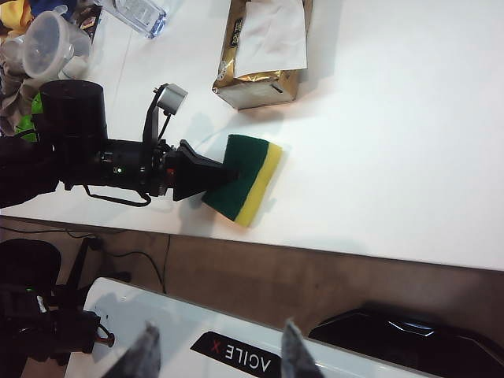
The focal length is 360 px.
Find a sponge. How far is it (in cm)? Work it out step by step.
Pixel: (254, 157)
Edge pixels: (225, 215), (258, 138)
Span in pixels = √((258 - 225)² + (215 - 138)²) = 84 px
Real span ≈ 9.9 cm
Depth = focal length × real span / span in pixels = 360 × 9.9 / 84 = 42.4 cm
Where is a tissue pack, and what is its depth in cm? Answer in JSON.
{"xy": [256, 90], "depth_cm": 43.0}
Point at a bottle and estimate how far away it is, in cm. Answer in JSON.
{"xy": [142, 15], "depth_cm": 66.7}
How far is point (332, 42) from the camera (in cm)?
42.4
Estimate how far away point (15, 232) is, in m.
2.379
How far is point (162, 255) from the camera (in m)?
1.776
